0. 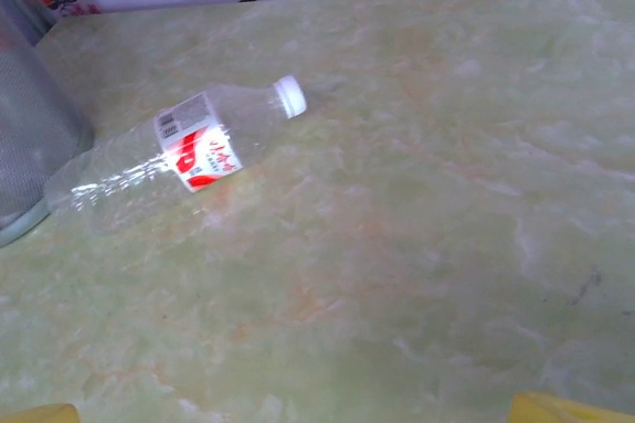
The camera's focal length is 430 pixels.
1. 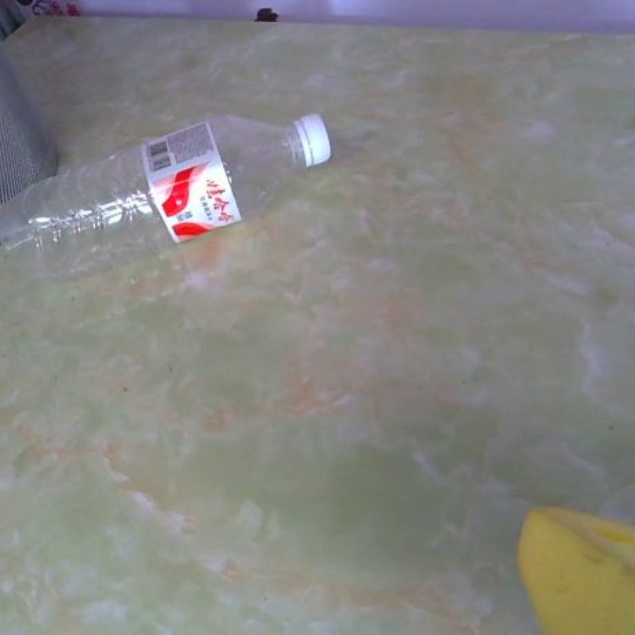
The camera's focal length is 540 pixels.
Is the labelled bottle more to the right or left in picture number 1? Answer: left
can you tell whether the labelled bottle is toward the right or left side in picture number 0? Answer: left
